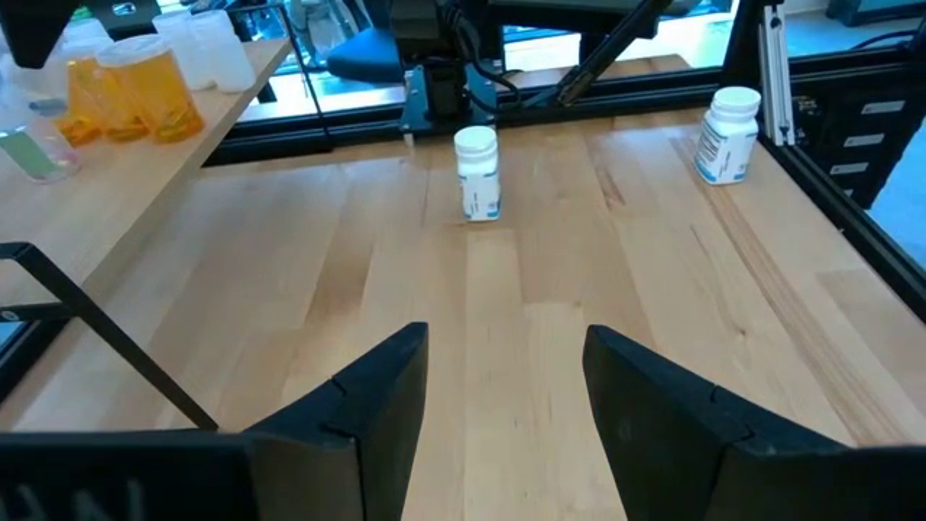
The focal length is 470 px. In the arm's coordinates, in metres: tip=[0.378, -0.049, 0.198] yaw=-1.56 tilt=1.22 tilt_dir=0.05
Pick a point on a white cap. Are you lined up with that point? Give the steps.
White cap: at (133, 49)
Where the gripper would land if lowered vertically: below the image
Gap right in the image: about -0.243 m
Gap up in the image: about 0.270 m
Image right, in the arm's axes = (cos(yaw), sin(yaw)) = (cos(-1.56), sin(-1.56)) = (0.011, -1.000)
Image up, in the arm's axes = (-sin(yaw), cos(yaw)) = (1.000, 0.011)
Move = gap right * image right + gap up * image up = -0.243 * (0.011, -1.000) + 0.270 * (1.000, 0.011) = (0.267, 0.246) m
Target = tip + move = (0.378, -0.049) + (0.267, 0.246) = (0.645, 0.197) m
Length of the move = sqrt(0.267^2 + 0.246^2) = 0.363 m
Lined up (within 0.02 m)? 0.363 >= 0.02, so no
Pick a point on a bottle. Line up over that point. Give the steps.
Bottle: at (728, 128)
Where the gripper would land if lowered vertically: below the image
Gap right in the image: about 0.221 m
Gap up in the image: about 0.346 m
Image right, in the arm's axes = (cos(yaw), sin(yaw)) = (cos(-1.56), sin(-1.56)) = (0.011, -1.000)
Image up, in the arm's axes = (-sin(yaw), cos(yaw)) = (1.000, 0.011)
Move = gap right * image right + gap up * image up = 0.221 * (0.011, -1.000) + 0.346 * (1.000, 0.011) = (0.348, -0.217) m
Target = tip + move = (0.378, -0.049) + (0.348, -0.217) = (0.726, -0.266) m
Length of the move = sqrt(0.348^2 + (-0.217)^2) = 0.410 m
Lined up before moving (within 0.02 m)? 0.410 >= 0.02, so no
